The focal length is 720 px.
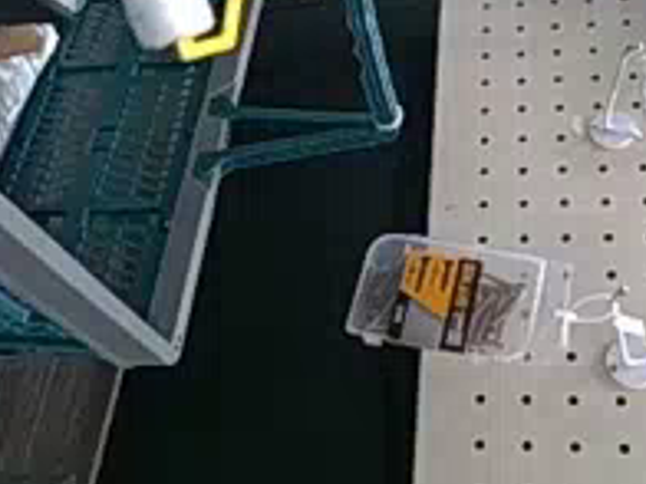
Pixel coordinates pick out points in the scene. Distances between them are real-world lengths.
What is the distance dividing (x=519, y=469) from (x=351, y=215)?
0.807ft

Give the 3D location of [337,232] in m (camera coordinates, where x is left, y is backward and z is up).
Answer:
(-0.014, -0.580, 0.008)

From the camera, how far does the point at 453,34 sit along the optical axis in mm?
608

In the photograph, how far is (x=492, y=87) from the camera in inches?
22.30

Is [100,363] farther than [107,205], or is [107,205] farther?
[100,363]

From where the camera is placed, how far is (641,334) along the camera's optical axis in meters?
0.440

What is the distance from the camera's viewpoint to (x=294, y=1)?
72.4 cm

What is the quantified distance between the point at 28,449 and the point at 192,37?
0.301 meters

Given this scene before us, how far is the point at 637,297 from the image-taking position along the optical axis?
0.453 m

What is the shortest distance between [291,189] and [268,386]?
0.567ft

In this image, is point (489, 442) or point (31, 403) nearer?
point (489, 442)

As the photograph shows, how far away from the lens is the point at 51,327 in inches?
15.02

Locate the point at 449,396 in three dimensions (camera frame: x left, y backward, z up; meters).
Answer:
(-0.083, -0.456, -0.100)

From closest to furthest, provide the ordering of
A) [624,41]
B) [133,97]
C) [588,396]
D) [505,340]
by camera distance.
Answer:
[505,340] < [588,396] < [133,97] < [624,41]

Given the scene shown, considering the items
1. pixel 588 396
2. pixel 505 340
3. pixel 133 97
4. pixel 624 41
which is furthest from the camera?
pixel 624 41

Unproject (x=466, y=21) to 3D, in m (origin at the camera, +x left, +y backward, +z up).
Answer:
(-0.125, -0.611, 0.192)

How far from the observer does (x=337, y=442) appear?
1.622ft

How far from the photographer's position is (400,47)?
65.4 centimetres

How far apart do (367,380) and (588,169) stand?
0.731 feet

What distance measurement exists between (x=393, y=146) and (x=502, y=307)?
25.4 centimetres

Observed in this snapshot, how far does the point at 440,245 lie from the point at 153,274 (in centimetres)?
16.3

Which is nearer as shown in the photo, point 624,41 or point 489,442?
point 489,442

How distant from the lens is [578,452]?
0.419 meters
